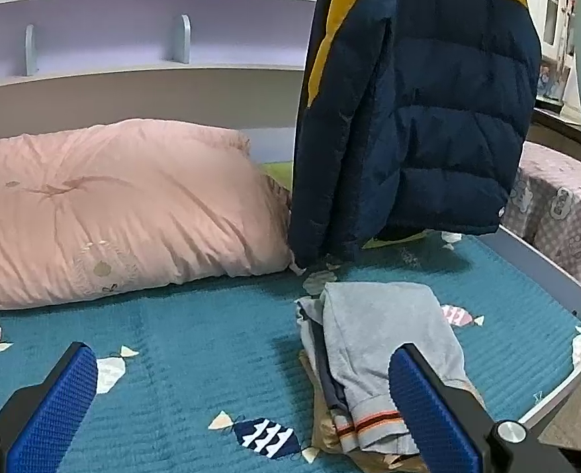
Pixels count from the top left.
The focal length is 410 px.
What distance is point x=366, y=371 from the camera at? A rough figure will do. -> Approx. 18 inches
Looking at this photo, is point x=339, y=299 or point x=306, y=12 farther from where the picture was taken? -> Point x=306, y=12
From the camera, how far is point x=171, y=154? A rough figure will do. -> Approx. 28 inches
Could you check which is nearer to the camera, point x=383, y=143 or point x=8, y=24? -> Point x=383, y=143
